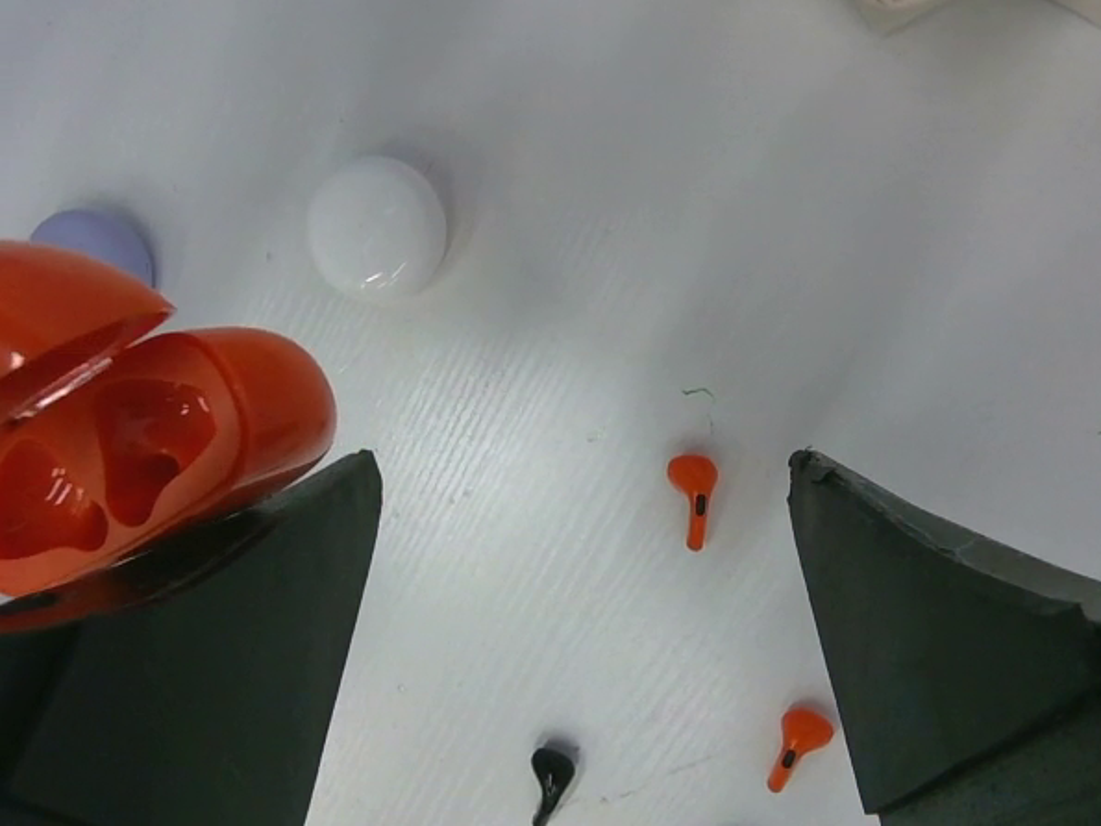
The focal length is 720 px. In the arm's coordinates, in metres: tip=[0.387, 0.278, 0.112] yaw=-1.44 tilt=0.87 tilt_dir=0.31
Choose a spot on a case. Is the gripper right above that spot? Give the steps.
Case: pixel (148, 438)
Going straight down, the gripper lands at: (646, 421)
Error right in the image ≈ -0.039 m
Error up in the image ≈ 0.013 m (measured in the arm's xy plane; from this camera angle, the point appears below the landing spot)
Image right, in the arm's axes = (cos(yaw), sin(yaw)) = (cos(-1.44), sin(-1.44)) = (0.130, -0.991)
Image up, in the arm's axes = (-sin(yaw), cos(yaw)) = (0.991, 0.130)
Move = error right · image right + error up · image up = -0.039 · (0.130, -0.991) + 0.013 · (0.991, 0.130) = (0.008, 0.040) m
New position = tip + move = (0.387, 0.278) + (0.008, 0.040) = (0.395, 0.318) m
Length of the move = √(0.008² + 0.040²) = 0.041 m
Lined up (within 0.02 m)? 0.041 ≥ 0.02, so no
